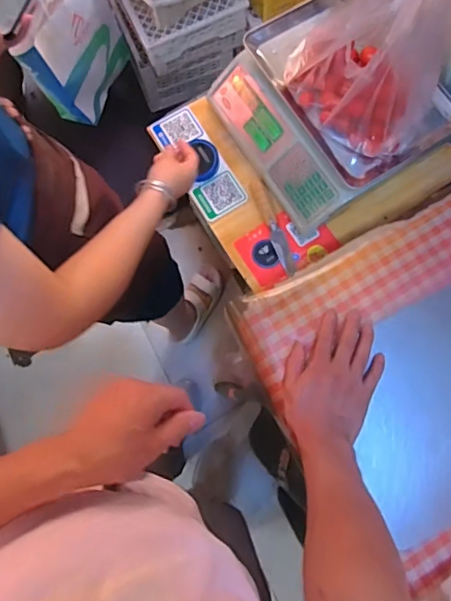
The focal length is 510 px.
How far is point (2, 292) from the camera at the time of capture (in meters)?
0.478

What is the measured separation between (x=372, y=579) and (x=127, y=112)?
1.457 metres

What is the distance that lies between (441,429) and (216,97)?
64.1 centimetres

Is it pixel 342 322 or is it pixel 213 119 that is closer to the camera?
pixel 342 322

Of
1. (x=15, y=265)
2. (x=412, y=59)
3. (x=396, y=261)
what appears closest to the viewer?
(x=15, y=265)

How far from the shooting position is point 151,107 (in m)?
1.524

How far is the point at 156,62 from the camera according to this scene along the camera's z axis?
4.056ft

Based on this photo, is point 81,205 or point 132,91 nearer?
point 81,205

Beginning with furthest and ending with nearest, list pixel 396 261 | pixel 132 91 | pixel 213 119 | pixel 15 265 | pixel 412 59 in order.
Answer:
pixel 132 91 > pixel 213 119 > pixel 396 261 > pixel 412 59 > pixel 15 265

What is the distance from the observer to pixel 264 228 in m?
0.886

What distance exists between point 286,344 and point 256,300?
70mm

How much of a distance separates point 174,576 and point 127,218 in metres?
0.373

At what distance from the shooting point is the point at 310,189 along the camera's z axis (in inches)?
32.29

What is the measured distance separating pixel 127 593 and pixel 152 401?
141 millimetres

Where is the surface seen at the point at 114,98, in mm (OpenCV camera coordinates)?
(-352, -643, 1510)

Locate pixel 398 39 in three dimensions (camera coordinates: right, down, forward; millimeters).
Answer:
(217, -326, 581)

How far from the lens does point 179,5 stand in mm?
1129

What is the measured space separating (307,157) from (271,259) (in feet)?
0.609

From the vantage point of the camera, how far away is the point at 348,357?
2.184 ft

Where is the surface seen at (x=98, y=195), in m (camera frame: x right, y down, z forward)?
(-0.191, -0.161, 0.743)

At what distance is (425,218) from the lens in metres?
0.717

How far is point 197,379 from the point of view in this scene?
1.457 metres

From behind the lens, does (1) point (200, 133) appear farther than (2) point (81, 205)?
Yes
